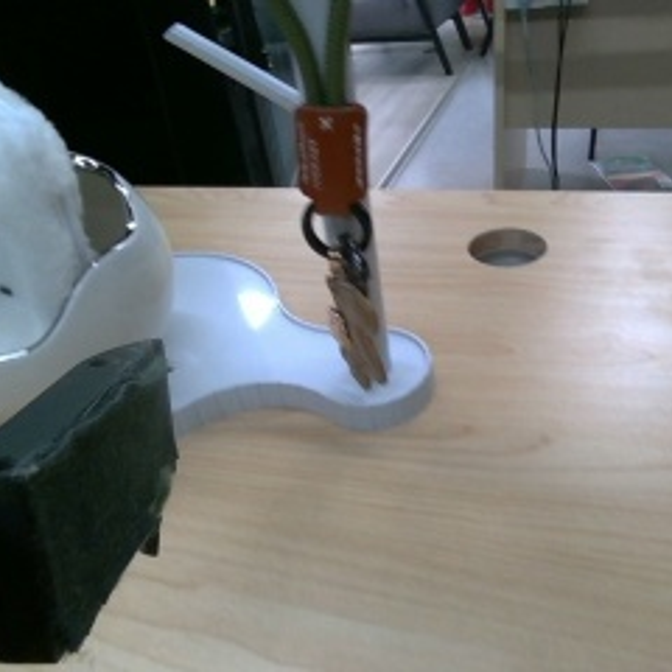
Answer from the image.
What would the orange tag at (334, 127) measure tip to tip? Roughly 0.036 m.
